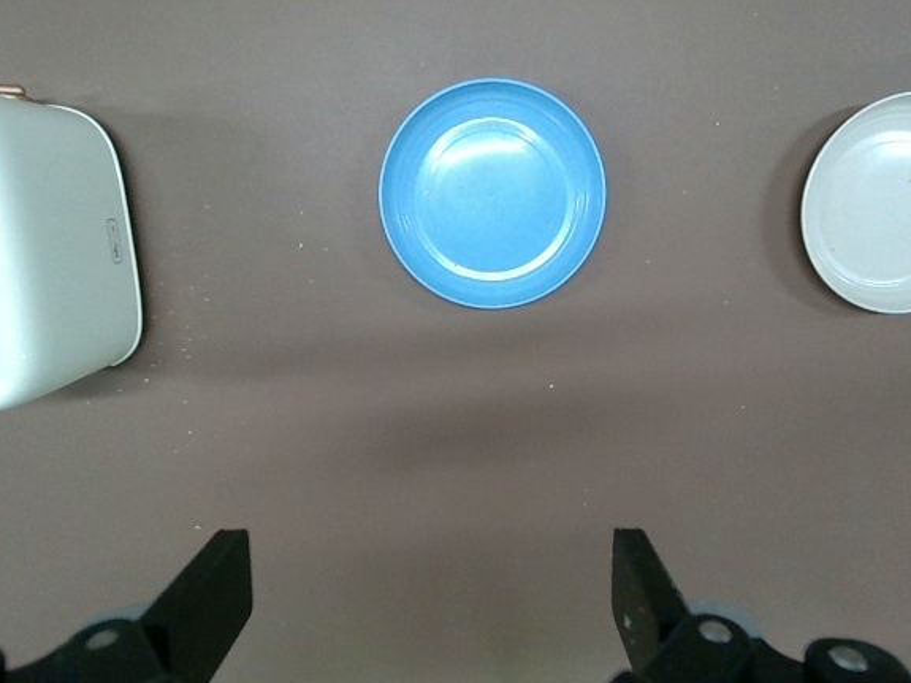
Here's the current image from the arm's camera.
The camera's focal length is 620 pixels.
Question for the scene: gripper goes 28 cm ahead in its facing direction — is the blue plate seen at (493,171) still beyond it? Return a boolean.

True

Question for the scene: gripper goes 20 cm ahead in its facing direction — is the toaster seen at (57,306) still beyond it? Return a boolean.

True

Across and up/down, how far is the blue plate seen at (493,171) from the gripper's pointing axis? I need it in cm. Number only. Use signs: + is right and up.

(+2.8, +15.1)

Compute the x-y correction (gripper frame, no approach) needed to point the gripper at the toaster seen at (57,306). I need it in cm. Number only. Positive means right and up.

(-29.1, +4.0)

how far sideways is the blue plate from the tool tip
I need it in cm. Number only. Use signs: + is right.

+2.8

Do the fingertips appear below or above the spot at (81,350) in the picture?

Below

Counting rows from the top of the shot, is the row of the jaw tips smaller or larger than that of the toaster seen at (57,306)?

Larger

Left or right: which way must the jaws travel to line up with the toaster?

left

